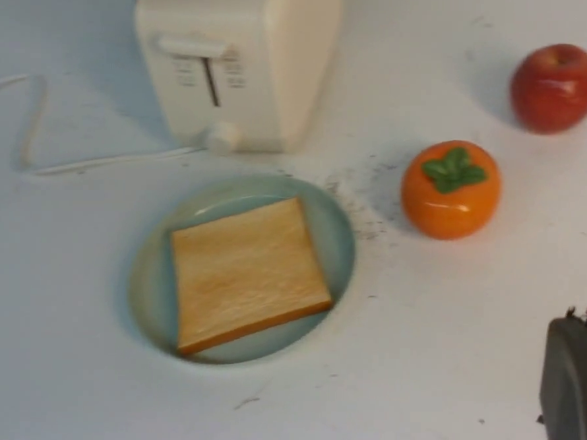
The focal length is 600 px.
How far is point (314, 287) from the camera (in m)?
0.455
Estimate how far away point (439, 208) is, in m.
0.466
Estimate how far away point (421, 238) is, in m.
0.510
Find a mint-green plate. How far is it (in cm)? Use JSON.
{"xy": [232, 196], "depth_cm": 54.9}
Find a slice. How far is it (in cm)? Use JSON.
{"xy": [249, 279], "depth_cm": 46.0}
